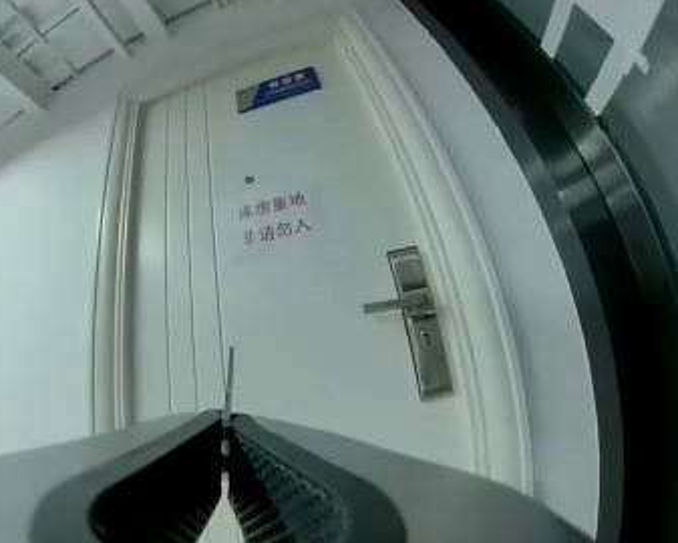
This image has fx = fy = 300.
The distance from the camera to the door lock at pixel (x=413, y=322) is 68.7 cm.
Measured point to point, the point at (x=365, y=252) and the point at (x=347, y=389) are 31.7 cm apart.
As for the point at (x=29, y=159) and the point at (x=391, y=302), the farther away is the point at (x=29, y=159).
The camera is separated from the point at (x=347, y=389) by 66.5 cm.
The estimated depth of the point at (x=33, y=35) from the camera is 79.5 cm.
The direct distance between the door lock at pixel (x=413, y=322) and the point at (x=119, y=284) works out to 80.0 cm.
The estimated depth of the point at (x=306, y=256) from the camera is 75.5 cm.
